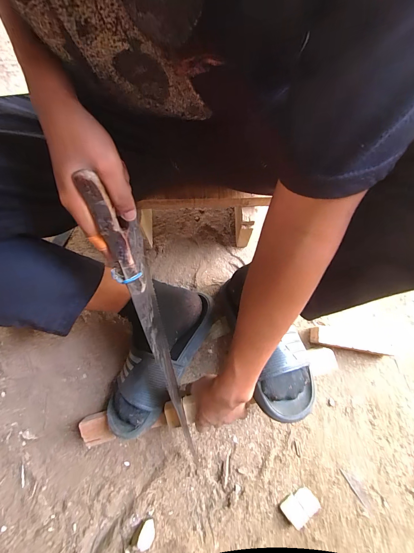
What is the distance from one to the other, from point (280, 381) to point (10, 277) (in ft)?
1.290

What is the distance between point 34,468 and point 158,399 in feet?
0.939

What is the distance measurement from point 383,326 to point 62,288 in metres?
0.593

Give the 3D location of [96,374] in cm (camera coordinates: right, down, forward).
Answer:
(-21.5, 18.9, 52.3)

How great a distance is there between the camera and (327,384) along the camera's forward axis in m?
0.516

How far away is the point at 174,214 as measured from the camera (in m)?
0.604

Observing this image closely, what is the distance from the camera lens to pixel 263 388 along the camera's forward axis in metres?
0.390

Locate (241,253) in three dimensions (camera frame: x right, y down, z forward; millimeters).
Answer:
(74, -48, 583)

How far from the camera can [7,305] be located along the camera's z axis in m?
0.369

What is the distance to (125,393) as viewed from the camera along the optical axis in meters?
0.429

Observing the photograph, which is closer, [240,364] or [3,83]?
[240,364]

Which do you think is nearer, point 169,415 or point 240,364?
point 240,364

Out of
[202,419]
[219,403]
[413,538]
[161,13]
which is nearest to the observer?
[161,13]

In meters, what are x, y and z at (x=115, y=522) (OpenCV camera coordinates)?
(-0.157, 0.424, 0.467)

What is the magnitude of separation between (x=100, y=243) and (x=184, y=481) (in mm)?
448

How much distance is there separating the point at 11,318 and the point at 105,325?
181mm

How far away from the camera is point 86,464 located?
0.490m

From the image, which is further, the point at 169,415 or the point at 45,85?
the point at 169,415

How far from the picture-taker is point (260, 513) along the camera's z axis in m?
0.465

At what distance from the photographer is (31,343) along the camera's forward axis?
54.9 centimetres

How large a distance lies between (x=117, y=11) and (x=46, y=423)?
1.995 ft

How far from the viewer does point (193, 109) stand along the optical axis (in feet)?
0.858

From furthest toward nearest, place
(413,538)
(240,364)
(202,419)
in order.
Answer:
(413,538) → (202,419) → (240,364)
